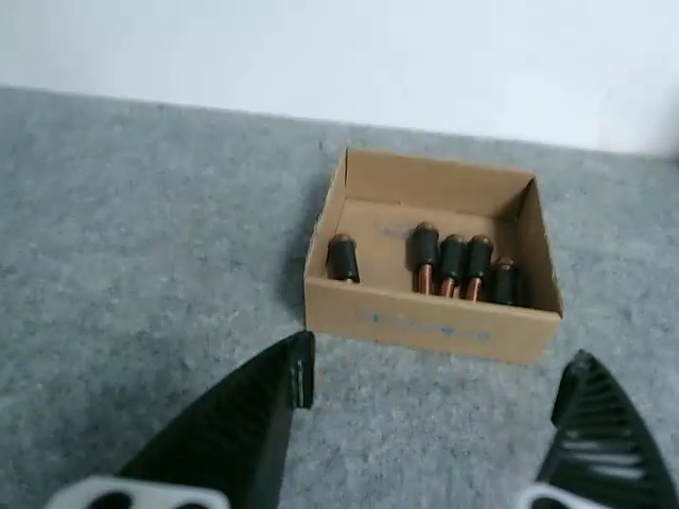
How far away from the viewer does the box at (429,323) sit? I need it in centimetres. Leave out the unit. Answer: 29.9
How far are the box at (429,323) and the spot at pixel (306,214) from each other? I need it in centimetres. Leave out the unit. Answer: 16.2
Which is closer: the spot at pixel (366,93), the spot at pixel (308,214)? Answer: spot at pixel (308,214)
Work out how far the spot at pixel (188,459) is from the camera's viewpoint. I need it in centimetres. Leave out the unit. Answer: 8.1
